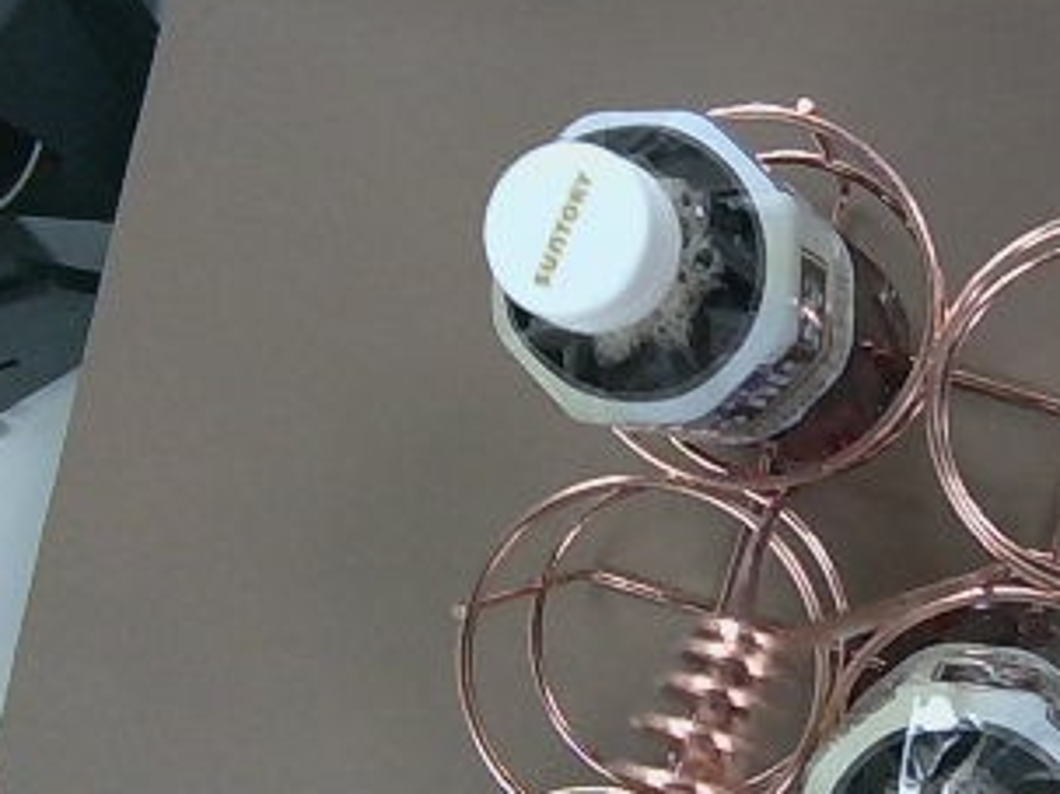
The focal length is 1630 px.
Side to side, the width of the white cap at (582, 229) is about 4 cm.
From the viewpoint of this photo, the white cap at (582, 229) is 30 cm away.
